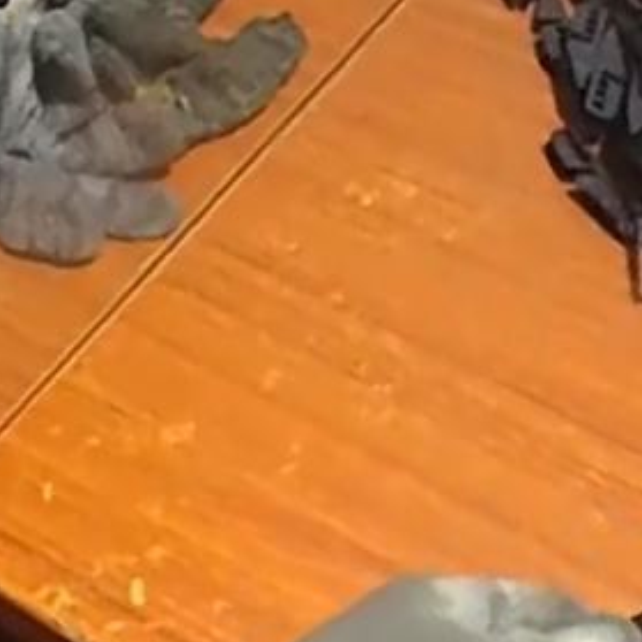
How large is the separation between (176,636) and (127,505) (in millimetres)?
56

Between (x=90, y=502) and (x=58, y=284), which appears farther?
(x=58, y=284)

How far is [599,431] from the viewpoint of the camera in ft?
1.708

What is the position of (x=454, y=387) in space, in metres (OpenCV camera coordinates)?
(0.053, 0.027, 0.525)

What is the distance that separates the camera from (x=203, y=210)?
570mm

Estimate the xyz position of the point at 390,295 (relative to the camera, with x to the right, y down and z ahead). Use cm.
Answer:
(2.9, -1.1, 55.3)

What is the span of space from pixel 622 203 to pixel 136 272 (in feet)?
0.727

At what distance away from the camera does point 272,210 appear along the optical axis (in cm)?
57.6

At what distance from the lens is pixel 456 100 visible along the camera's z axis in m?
0.629

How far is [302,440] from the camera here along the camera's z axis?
0.501 metres

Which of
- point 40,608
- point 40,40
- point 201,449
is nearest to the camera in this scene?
point 40,608

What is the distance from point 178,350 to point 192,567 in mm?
96

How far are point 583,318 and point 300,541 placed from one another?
0.164 metres

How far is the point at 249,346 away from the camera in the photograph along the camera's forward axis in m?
0.527

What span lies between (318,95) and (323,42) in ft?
0.128

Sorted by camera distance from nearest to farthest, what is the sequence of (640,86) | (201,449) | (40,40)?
(201,449) < (40,40) < (640,86)

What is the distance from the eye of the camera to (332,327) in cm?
53.7

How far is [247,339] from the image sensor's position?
52.9 centimetres

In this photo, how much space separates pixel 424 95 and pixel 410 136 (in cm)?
3.3

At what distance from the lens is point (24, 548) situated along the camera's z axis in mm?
461

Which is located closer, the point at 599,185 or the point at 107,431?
the point at 107,431

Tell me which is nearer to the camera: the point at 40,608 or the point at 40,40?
the point at 40,608

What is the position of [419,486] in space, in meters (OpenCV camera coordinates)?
(0.037, 0.062, 0.494)
